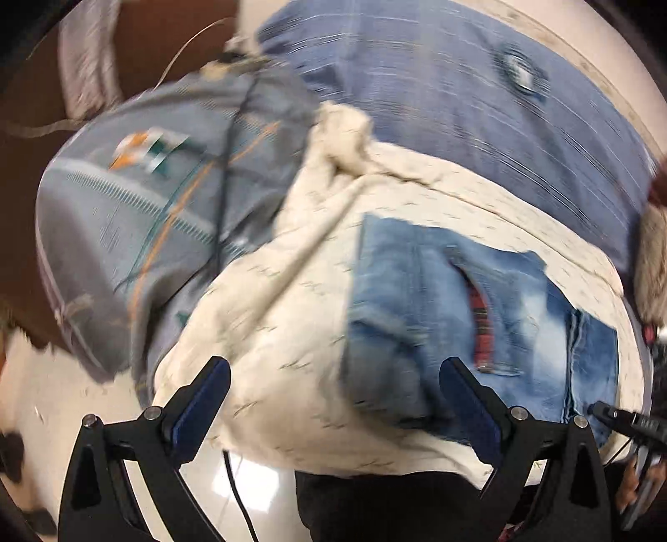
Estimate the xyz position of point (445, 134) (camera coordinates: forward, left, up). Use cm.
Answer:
(39.7, -22.0, 29.6)

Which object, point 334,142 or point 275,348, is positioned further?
point 334,142

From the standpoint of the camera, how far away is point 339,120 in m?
0.31

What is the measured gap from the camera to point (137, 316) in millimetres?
148

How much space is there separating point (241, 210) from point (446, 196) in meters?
0.32

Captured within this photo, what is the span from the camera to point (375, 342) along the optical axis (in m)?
0.16

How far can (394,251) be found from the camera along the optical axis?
198mm

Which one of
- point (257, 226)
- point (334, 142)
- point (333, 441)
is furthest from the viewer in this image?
point (334, 142)

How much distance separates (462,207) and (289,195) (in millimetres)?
274

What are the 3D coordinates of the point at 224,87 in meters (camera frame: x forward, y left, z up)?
(0.269, 0.160, 0.296)

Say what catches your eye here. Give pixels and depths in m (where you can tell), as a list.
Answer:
- faded blue jeans [471,329]: 0.181 m
- blue plaid cushion [479,84]
- grey pillow [146,208]: 0.163 m
- brown armrest [138,50]
- cream sheet [288,355]: 0.192 m

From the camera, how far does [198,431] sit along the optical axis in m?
0.07

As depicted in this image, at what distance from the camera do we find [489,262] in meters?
0.22

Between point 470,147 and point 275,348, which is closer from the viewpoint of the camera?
point 275,348

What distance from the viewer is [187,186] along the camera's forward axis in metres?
0.19

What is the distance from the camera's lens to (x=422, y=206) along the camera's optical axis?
341 mm

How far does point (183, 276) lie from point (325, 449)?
16.5 centimetres

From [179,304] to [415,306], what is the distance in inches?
7.00
